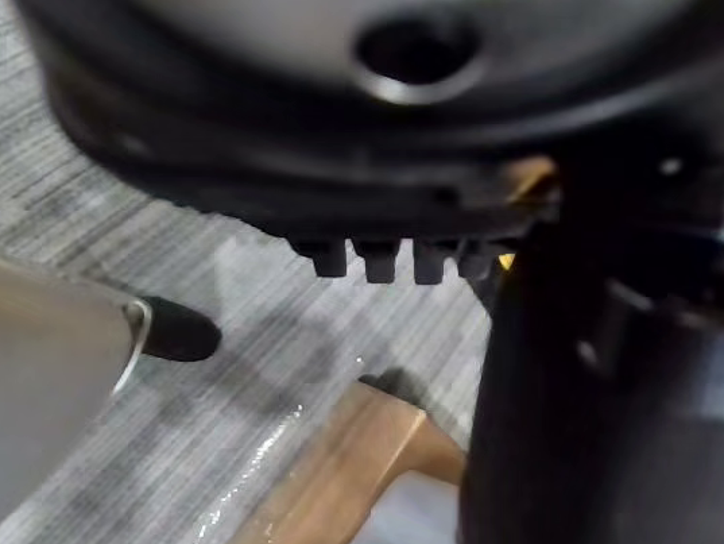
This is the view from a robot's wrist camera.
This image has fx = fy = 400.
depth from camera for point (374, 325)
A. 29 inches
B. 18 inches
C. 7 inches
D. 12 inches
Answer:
A. 29 inches
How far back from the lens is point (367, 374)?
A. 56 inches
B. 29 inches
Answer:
B. 29 inches
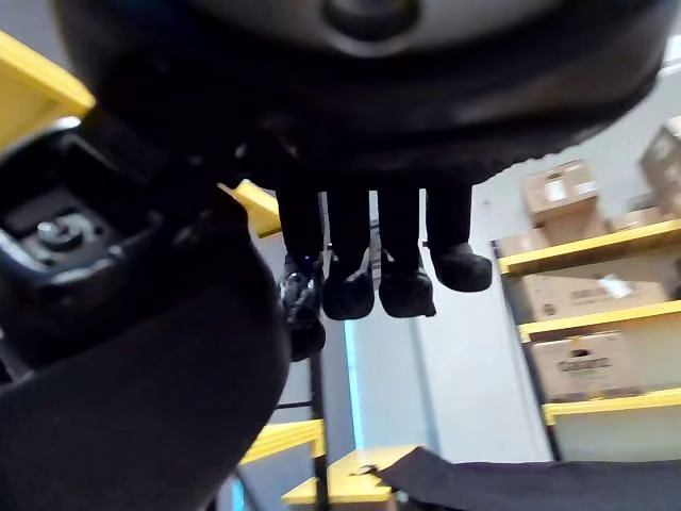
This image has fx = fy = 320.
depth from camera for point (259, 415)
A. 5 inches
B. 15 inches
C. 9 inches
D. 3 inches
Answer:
D. 3 inches
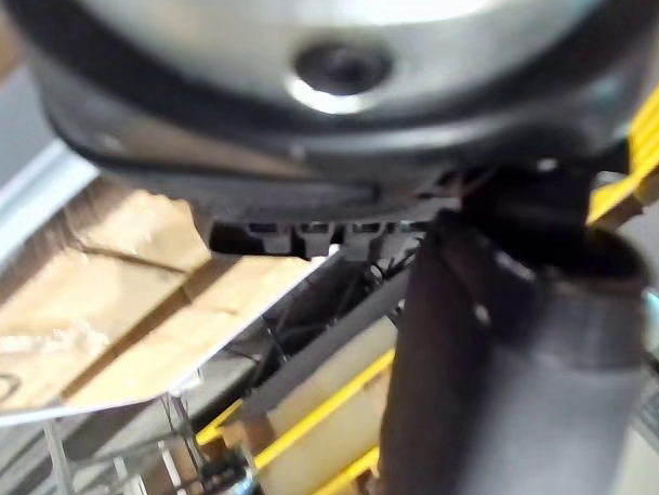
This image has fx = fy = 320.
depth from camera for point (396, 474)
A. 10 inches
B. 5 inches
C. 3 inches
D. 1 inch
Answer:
C. 3 inches
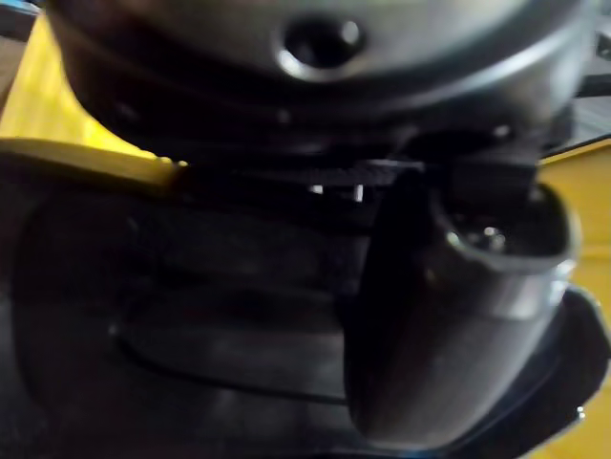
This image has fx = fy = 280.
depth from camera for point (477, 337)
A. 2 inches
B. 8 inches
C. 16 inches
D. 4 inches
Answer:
A. 2 inches
